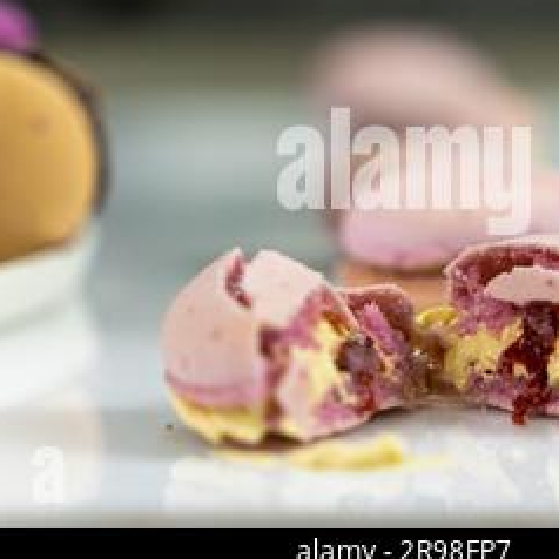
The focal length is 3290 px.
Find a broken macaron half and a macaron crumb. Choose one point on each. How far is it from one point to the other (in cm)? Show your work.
Broken macaron half: at (285, 351), depth ≈ 46.7 cm
Macaron crumb: at (337, 456), depth ≈ 46.8 cm
Difference in the image plane ≈ 1.7 cm
Depth difference = 46.8 - 46.7 = 0.1 cm
Total distance = sqrt(difference in the image plane^2 + depth difference^2) = sqrt(1.7^2 + 0.1^2) = 1.7 cm
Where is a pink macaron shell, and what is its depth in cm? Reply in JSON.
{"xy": [461, 224], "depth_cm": 51.8}
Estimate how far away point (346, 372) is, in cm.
47.8
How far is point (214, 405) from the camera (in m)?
0.471
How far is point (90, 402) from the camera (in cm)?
50.9
